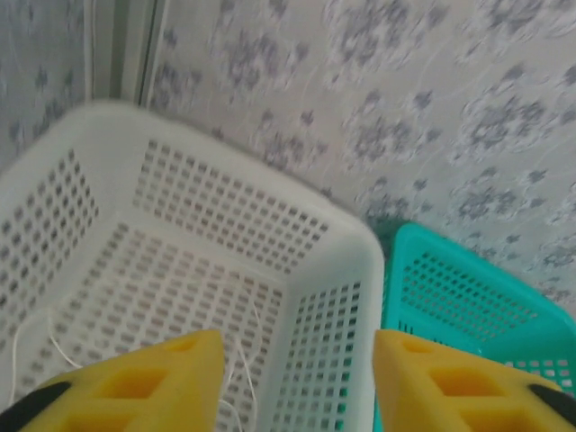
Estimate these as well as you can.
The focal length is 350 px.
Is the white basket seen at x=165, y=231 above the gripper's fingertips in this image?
Yes.

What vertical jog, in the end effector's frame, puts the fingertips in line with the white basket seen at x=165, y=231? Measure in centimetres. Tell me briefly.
It's 8.4 cm down.

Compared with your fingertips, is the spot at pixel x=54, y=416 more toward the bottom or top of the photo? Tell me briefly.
The spot at pixel x=54, y=416 is nearer the bottom of the photo than the fingertips.

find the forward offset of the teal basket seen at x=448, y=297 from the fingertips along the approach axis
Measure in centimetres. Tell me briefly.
25.0 cm or so.

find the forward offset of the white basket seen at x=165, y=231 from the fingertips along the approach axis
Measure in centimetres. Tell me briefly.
22.3 cm or so.

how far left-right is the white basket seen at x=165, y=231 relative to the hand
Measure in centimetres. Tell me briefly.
From here, 12.4 cm left.

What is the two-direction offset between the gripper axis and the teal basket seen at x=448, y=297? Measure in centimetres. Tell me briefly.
The gripper should go 17.1 cm right and 18.0 cm down.

